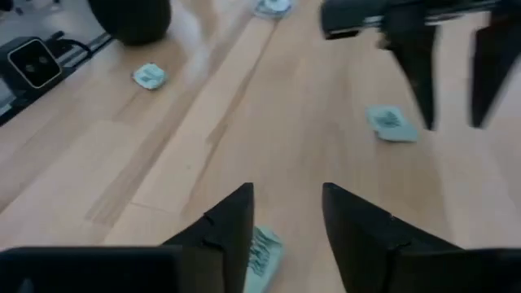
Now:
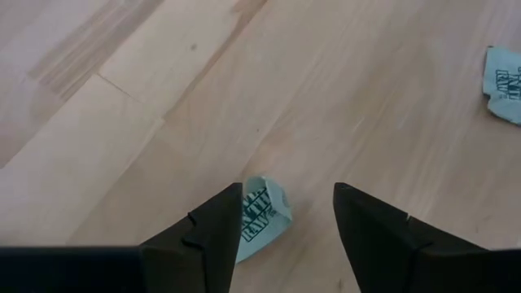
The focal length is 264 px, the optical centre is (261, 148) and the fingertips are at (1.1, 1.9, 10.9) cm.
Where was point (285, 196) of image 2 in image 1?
[276, 235]
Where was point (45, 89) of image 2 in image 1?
[97, 224]
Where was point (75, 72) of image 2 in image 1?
[116, 206]
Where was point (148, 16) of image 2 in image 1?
[157, 159]
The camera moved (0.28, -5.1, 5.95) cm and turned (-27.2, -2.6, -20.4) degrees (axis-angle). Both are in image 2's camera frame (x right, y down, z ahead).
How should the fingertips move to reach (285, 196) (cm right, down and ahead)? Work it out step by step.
In image 1: (276, 235)
Lens distortion: small
Corrected for the turn = (276, 235) rotated by (27.2, 2.6, 20.4) degrees = (279, 111)
Disparity in y = 111 - 196 = -85 px
Pixels from centre = 111 - 148 = -37 px
Depth = (focal length * move down - pixels from centre * move ahead) / disparity = (264 * (-5.1) - (-37) * 5.95) / (-85) = (-1346.4 - (-220.15)) / (-85) = -1126.25 / (-85) = 13.2 cm
Right of the camera = (x - centre x) * depth / focal length = (285 - 261) * 13.2 / 264 = 1.2 cm
Down from the camera = (y - centre y) * depth / focal length = (196 - 148) * 13.2 / 264 = 2.4 cm
From the fingertips = (right, down, depth) - fingertips = (1.2, 2.4, 13.2) - (1.1, 1.9, 10.9) = (0.1, 0.5, 2.3) cm
If I closed now, would that point be between the fingertips? no
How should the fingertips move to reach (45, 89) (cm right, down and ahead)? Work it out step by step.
In image 1: (97, 224)
Lens distortion: small
Corrected for the turn = (97, 224) rotated by (27.2, 2.6, 20.4) degrees = (115, 38)
Disparity in x = 115 - 45 = 70 px
Pixels from centre = 115 - 261 = -146 px
Depth = (focal length * move right - pixels from centre * move ahead) / disparity = (264 * 0.28 - (-146) * 5.95) / 70 = (73.92 - (-868.7)) / 70 = 942.62 / 70 = 13.5 cm
Right of the camera ≈ -11.2 cm
Down from the camera ≈ -3.1 cm
From the fingertips = (right, down, depth) - fingertips = (-11.2, -3.1, 13.5) - (1.1, 1.9, 10.9) = (-12.3, -5.0, 2.6) cm
If I closed now, would that point be between the fingertips? no
